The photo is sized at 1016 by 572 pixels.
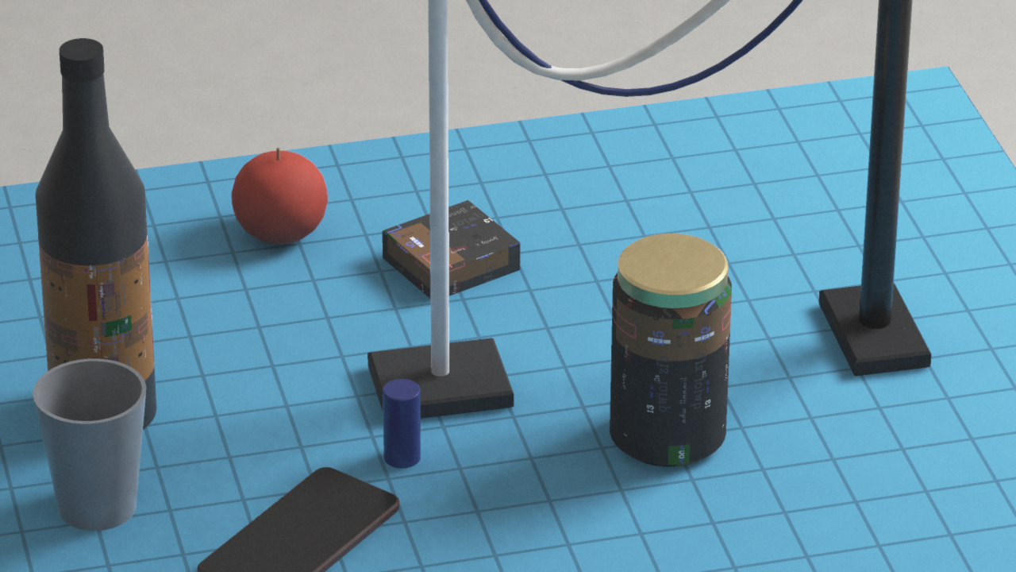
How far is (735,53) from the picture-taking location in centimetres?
287.3

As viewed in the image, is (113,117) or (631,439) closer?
(631,439)

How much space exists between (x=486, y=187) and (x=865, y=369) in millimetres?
377

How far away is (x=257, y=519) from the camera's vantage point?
283.3cm

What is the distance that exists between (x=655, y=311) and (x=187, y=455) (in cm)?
35.4

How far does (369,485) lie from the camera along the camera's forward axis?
286.7 cm

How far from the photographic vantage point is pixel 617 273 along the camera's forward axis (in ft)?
9.34

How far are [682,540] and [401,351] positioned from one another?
0.940 ft

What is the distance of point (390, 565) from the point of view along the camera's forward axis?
2.80 m

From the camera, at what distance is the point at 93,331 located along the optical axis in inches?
112.99

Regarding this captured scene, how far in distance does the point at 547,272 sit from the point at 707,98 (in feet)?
0.94

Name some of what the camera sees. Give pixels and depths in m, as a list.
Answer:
- cup (92, 439): 2.780 m
- cylinder (402, 423): 2.875 m

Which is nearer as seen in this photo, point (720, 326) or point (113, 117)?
point (720, 326)

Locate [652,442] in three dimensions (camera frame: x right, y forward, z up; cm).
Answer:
(10.2, 288.3, -11.0)

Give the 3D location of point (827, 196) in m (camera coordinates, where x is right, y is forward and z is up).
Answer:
(0.249, 3.196, 0.070)

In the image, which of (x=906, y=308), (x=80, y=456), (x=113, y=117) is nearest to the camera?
(x=80, y=456)

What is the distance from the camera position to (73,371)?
283.2cm

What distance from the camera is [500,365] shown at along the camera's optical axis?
2.98 meters
